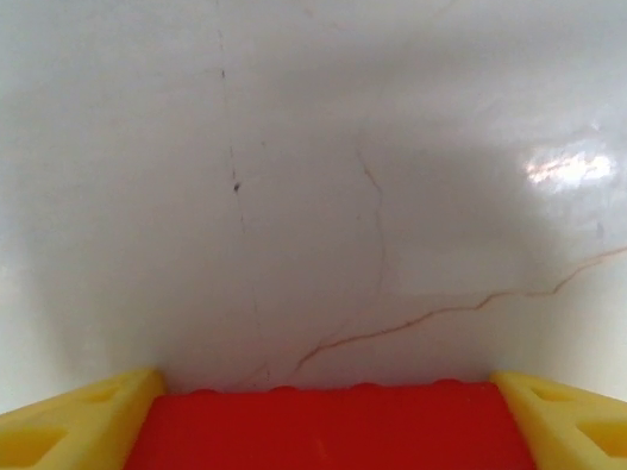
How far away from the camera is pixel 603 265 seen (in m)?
0.081

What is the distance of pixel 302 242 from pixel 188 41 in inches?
1.41

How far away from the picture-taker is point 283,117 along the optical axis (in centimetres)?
7.0

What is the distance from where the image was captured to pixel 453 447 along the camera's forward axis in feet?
0.239

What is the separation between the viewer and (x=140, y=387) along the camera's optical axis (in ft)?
0.280

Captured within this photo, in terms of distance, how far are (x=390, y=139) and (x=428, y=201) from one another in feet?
0.040

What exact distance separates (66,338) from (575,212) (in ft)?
0.309

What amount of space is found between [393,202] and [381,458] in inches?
1.56

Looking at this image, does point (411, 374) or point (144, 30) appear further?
point (411, 374)

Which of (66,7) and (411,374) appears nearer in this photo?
(66,7)

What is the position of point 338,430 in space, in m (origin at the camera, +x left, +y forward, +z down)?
(-0.004, 0.076, 0.032)

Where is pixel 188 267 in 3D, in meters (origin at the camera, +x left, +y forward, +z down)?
(0.022, 0.082, 0.006)

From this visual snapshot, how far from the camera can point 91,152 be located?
7.3 cm

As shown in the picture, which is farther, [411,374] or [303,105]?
[411,374]

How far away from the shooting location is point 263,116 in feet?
0.231

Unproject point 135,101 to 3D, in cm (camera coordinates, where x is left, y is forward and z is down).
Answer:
(2.7, 7.0, -2.0)

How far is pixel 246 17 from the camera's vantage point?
6.4cm

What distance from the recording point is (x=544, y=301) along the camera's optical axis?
0.277 feet

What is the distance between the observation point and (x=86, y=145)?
73 mm

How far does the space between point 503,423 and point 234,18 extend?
7.5 centimetres

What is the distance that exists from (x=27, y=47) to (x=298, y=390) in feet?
0.227
